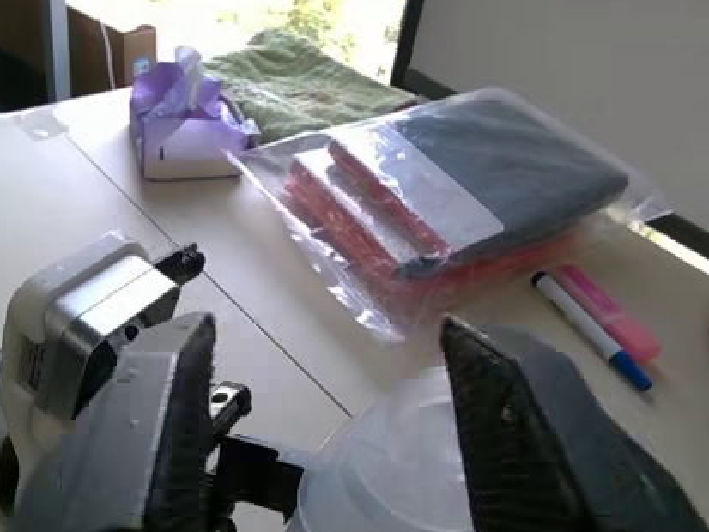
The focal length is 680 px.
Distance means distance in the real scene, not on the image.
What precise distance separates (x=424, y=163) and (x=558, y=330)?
0.529 feet

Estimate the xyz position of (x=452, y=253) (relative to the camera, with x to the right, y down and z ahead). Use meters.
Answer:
(0.065, -0.008, 0.474)

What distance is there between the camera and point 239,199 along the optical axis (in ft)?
1.877

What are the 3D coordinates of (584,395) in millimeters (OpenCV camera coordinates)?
(25, 14, 76)

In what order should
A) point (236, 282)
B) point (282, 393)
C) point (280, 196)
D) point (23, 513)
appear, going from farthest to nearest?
point (280, 196) > point (236, 282) > point (282, 393) > point (23, 513)

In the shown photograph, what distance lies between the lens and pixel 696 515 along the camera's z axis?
0.222ft

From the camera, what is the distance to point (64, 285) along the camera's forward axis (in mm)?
167

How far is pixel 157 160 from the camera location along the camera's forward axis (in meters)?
0.560

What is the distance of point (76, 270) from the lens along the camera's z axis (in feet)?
0.567

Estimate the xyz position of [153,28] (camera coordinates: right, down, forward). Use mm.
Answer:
(-415, -491, 1363)

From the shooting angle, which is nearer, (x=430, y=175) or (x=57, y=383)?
(x=57, y=383)

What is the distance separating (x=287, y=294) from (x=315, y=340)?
49 mm

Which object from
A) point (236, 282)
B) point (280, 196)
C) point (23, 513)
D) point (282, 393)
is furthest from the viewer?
point (280, 196)

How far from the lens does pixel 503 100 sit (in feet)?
2.141

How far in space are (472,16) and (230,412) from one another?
819 millimetres

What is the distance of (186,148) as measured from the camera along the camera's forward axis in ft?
1.843

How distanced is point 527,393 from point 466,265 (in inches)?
16.71

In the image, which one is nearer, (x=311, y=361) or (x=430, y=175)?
(x=311, y=361)

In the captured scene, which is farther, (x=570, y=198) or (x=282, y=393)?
(x=570, y=198)

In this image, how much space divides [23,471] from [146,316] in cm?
6.1

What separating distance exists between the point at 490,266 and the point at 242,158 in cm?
22.6

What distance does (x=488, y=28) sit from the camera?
917 millimetres

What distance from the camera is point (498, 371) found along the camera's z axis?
0.082m
